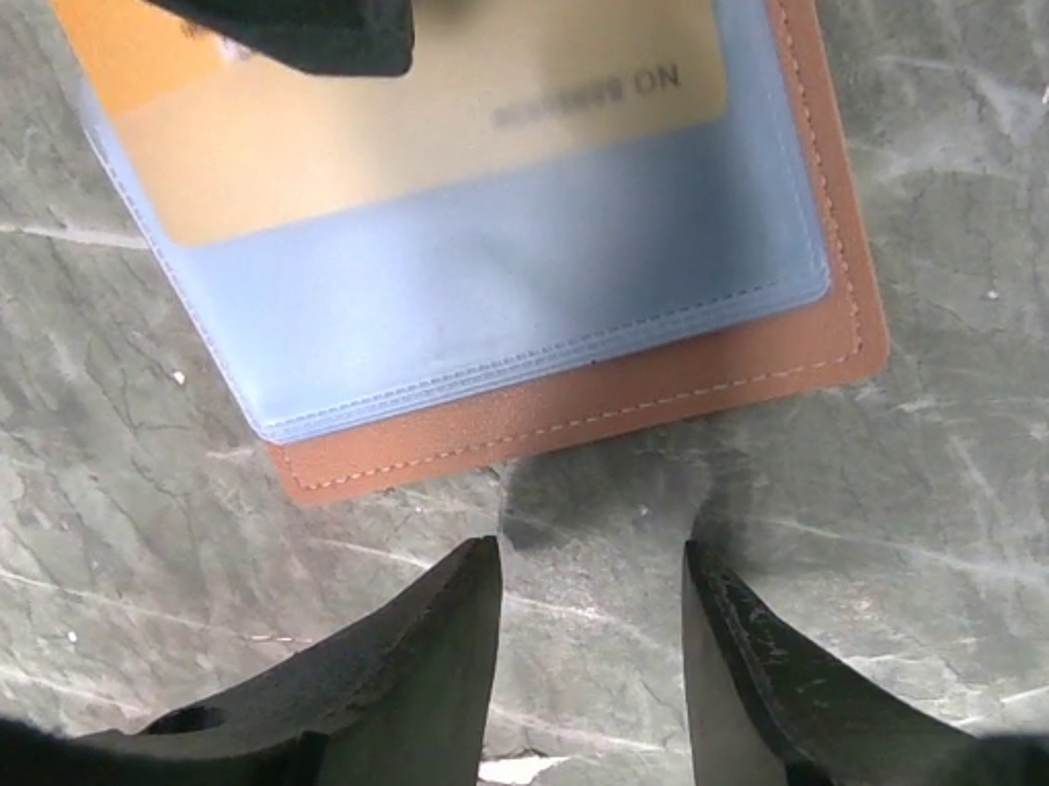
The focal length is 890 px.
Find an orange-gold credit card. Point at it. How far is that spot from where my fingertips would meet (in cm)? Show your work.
Where the fingertips would meet: at (589, 561), depth ≈ 14.9 cm
Orange-gold credit card: at (571, 60), depth ≈ 11.0 cm
Forward = object depth − fingertip depth = 11.0 − 14.9 = -3.9 cm
Right of the fingertips ≈ -0.1 cm
Down from the fingertips ≈ -6.7 cm
Distance = √(forward² + right² + down²) = √((-3.9)² + (-0.1)² + (-6.7)²) = 7.8 cm
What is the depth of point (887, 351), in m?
0.13
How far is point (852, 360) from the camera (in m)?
0.13
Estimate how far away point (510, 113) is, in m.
0.11
